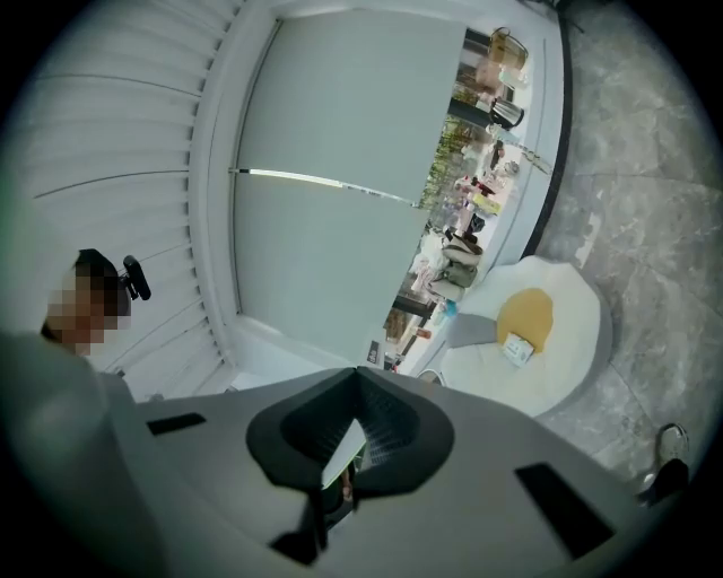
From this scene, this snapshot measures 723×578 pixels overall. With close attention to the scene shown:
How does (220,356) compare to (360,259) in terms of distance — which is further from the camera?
(220,356)

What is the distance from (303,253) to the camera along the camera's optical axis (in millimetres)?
1456

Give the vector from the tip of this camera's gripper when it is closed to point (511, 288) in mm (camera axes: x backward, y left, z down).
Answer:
(-663, -862, -48)

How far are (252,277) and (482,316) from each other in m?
2.168

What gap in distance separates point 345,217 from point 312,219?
280mm

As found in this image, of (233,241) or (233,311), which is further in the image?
(233,311)

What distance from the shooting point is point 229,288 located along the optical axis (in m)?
1.850

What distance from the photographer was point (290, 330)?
1951 millimetres

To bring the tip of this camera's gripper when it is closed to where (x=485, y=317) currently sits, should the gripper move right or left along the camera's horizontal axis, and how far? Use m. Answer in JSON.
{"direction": "right", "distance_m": 0.812}

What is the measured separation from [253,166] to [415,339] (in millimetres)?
2292

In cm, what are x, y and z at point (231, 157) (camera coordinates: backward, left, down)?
(-113.0, 120.1, -122.2)

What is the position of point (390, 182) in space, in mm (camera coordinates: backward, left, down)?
(-1064, -217, -734)

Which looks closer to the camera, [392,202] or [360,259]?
[392,202]

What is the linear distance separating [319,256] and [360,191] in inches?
25.16

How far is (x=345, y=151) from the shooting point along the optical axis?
102.6 cm

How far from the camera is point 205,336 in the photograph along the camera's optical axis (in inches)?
75.17

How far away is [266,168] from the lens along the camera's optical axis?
3.856 ft

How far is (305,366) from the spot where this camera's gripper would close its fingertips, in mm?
2104

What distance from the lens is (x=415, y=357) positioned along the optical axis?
1.551 m

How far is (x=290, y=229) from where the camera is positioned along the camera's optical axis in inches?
54.44

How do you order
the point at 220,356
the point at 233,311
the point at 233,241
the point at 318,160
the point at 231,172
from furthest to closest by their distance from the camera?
the point at 220,356 → the point at 233,311 → the point at 233,241 → the point at 231,172 → the point at 318,160

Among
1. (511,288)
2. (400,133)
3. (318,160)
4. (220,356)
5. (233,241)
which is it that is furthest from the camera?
(220,356)

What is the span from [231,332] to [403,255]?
2.447 meters

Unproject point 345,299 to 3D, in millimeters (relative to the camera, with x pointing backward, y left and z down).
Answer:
(-1579, 132, 115)

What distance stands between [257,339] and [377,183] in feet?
7.051

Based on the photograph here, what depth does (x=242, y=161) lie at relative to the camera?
117.2 centimetres

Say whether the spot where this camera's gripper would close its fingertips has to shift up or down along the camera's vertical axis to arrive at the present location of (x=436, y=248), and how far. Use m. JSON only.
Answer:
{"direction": "up", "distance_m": 0.307}
